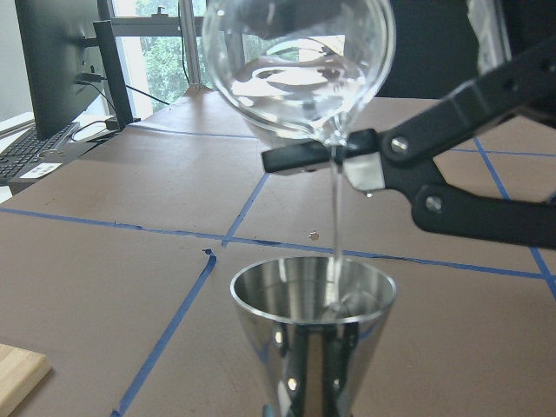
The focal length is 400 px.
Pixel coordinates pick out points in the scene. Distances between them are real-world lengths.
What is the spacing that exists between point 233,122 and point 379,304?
2.817ft

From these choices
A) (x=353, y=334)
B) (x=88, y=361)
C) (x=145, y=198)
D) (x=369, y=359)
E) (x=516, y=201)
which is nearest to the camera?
(x=516, y=201)

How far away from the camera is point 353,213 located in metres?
0.613

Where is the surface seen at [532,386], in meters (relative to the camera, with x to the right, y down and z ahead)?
(0.220, 0.152, 0.348)

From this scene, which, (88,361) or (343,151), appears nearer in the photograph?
(343,151)

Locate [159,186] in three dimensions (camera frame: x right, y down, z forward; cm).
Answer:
(-20.8, -4.3, 70.7)

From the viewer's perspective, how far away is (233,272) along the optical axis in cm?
49.6

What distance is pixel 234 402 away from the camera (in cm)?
34.2

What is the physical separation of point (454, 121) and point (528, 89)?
20 millimetres

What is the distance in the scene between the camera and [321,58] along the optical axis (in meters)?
0.134

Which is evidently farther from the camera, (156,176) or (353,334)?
(156,176)

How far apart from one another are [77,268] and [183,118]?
62.6cm

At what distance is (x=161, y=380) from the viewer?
1.189ft

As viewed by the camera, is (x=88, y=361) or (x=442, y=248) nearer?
(x=88, y=361)

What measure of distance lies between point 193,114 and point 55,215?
21.30 inches

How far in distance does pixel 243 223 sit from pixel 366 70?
479mm

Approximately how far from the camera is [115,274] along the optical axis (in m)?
0.497

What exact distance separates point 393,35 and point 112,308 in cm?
42.0

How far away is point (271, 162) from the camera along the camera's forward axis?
14.1 cm

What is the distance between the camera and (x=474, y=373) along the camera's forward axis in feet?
1.187

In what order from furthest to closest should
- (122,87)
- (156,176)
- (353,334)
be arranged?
(122,87)
(156,176)
(353,334)

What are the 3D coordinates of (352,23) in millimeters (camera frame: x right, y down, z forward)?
(24, -60, 129)

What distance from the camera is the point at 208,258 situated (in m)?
0.522
